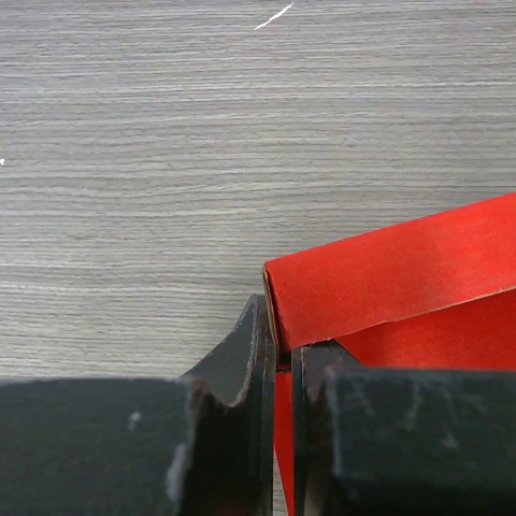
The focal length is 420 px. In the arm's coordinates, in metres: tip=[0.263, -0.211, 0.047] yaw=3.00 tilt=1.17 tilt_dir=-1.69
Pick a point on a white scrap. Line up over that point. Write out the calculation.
White scrap: pixel (275, 18)
Where the gripper would land: (282, 312)
Gap right in the picture ≈ -0.006 m
Gap up in the picture ≈ 0.160 m
Picture right, in the arm's axes = (cos(yaw), sin(yaw)) = (cos(3.00), sin(3.00)) = (-0.990, 0.141)
Picture up, in the arm's axes = (-sin(yaw), cos(yaw)) = (-0.141, -0.990)
Move = gap right · picture right + gap up · picture up = -0.006 · (-0.990, 0.141) + 0.160 · (-0.141, -0.990) = (-0.017, -0.159) m
Target = tip + move = (0.263, -0.211) + (-0.017, -0.159) = (0.246, -0.370) m
Length of the move = √((-0.017)² + (-0.159)²) = 0.160 m
Lined up before moving (within 0.02 m)? 0.160 ≥ 0.02, so no
